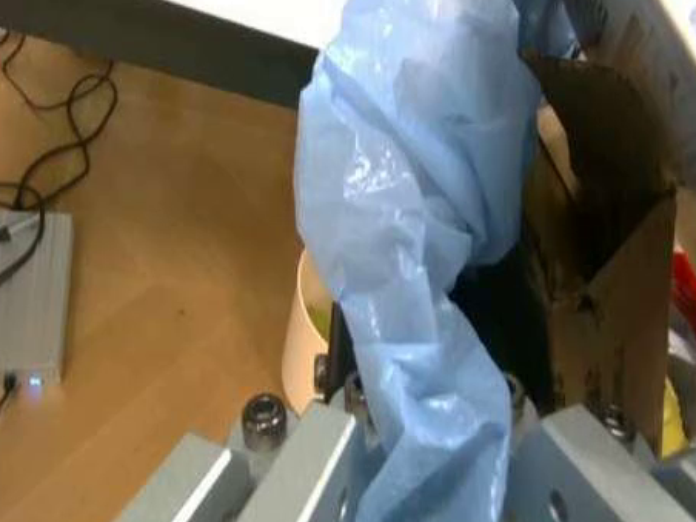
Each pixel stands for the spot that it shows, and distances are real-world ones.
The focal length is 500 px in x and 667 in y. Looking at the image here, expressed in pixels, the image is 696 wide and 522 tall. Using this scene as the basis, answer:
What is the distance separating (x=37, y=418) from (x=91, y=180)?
1.318 ft

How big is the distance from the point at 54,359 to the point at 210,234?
36.0 cm

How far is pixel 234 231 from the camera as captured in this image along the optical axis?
1.126 m

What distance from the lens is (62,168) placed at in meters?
1.062

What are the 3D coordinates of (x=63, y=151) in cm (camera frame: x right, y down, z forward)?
(-60.6, -17.5, 108.2)

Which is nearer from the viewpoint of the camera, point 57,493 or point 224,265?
point 57,493

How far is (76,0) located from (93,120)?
3.335ft

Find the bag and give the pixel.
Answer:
[414,277]

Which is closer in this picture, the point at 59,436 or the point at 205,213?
the point at 59,436

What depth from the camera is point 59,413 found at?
843 mm

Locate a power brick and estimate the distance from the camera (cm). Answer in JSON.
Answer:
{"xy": [19, 297], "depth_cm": 87.1}

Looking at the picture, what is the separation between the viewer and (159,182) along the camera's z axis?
1123 mm

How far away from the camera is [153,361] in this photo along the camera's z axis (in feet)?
3.062

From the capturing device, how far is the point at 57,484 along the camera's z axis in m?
0.796

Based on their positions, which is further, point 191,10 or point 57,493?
point 57,493

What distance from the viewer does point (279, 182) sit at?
4.055 ft

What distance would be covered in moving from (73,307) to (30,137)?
13.23 inches

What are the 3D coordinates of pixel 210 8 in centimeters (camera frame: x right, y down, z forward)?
(-6.5, -9.0, 23.8)

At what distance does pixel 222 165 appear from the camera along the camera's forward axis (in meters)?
1.204
